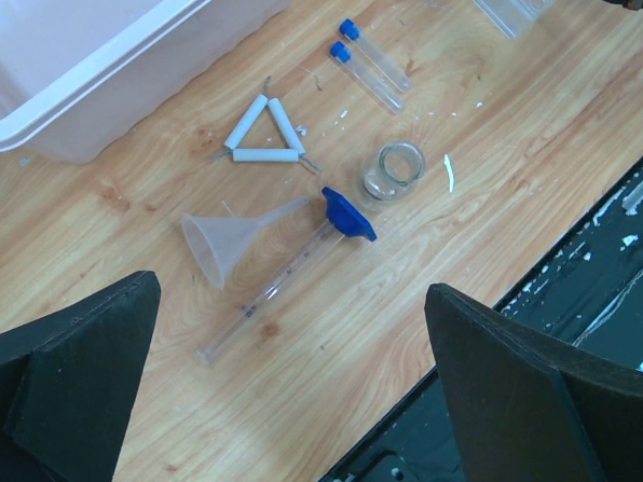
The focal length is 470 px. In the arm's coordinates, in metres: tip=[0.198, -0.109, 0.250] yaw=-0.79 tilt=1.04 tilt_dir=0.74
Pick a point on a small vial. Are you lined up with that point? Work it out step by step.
Small vial: at (361, 71)
Spot straight below the gripper: (274, 297)
Gap right in the picture: about 0.073 m
Gap up in the picture: about 0.200 m
Picture right, in the arm's axes = (cos(yaw), sin(yaw)) = (cos(-0.79), sin(-0.79)) = (0.704, -0.710)
Picture up, in the arm's axes = (-sin(yaw), cos(yaw)) = (0.710, 0.704)
Move = gap right * picture right + gap up * picture up = 0.073 * (0.704, -0.710) + 0.200 * (0.710, 0.704) = (0.193, 0.089) m
Goal = tip + move = (0.198, -0.109) + (0.193, 0.089) = (0.391, -0.020) m
Distance to move = sqrt(0.193^2 + 0.089^2) = 0.213 m
Lined up (within 0.02 m)? 0.213 >= 0.02, so no
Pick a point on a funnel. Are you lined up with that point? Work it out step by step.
Funnel: at (218, 236)
Spot straight below the gripper: (274, 297)
Gap right in the picture: about -0.045 m
Gap up in the picture: about 0.046 m
Picture right, in the arm's axes = (cos(yaw), sin(yaw)) = (cos(-0.79), sin(-0.79)) = (0.704, -0.710)
Picture up, in the arm's axes = (-sin(yaw), cos(yaw)) = (0.710, 0.704)
Move = gap right * picture right + gap up * picture up = -0.045 * (0.704, -0.710) + 0.046 * (0.710, 0.704) = (0.001, 0.064) m
Goal = tip + move = (0.198, -0.109) + (0.001, 0.064) = (0.199, -0.045) m
Distance to move = sqrt(0.001^2 + 0.064^2) = 0.064 m
Lined up (within 0.02 m)? 0.064 >= 0.02, so no
